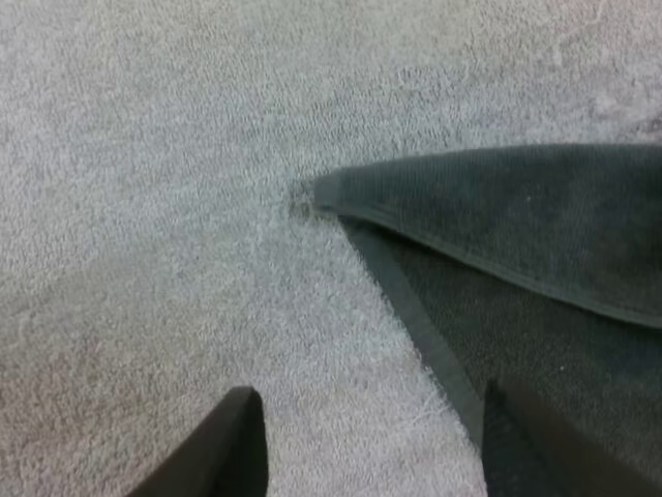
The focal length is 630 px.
Which is nearer to the camera, would you say: point [68, 461] or point [564, 155]? Answer: point [68, 461]
Does point [60, 450] lie beyond 100 millimetres of the camera? Answer: Yes.
Distance of point [312, 439] from the lens in millimetres? No need to be exact. Answer: 277
